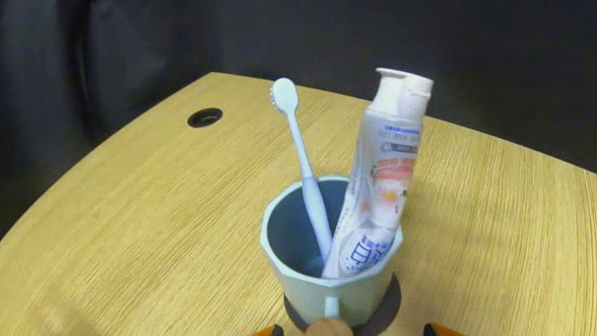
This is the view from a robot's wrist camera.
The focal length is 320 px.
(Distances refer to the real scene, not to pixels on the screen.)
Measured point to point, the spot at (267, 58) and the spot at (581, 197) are 55 centimeters apart.
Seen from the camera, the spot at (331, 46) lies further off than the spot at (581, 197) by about 15 centimeters.
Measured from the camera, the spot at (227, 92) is 54 centimeters away.
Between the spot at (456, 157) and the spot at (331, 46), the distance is 25 centimeters.
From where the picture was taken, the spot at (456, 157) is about 36 centimeters away.
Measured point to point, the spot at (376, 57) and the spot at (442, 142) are 16 centimeters apart.
